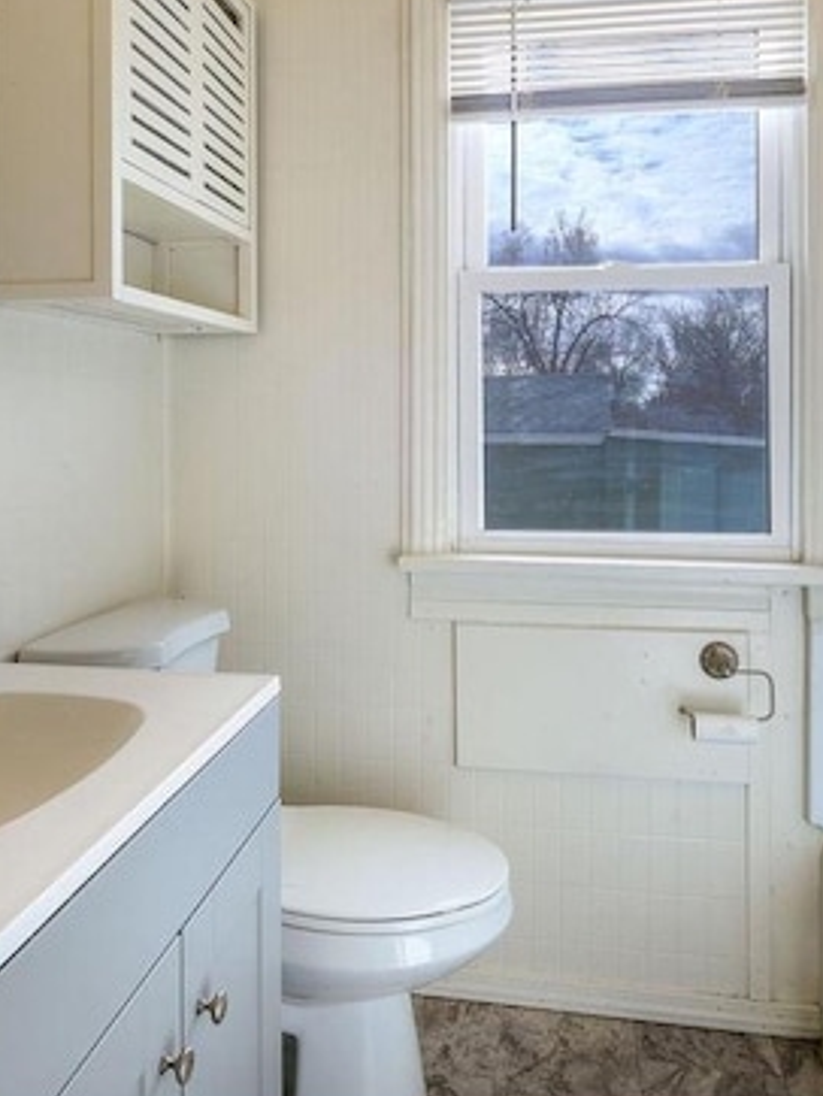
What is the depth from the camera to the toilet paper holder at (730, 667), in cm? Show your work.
Edges: (702, 646), (776, 714)
Physical size parallel to the image plane ≈ 19.0 cm
Size in pixels = √((776 - 702)² + (714 - 646)²) = 100 px
Focal length ≈ 1020 px
Distance = focal length × physical size / size in pixels = 1020 × 19.0 / 100 = 193.8 cm
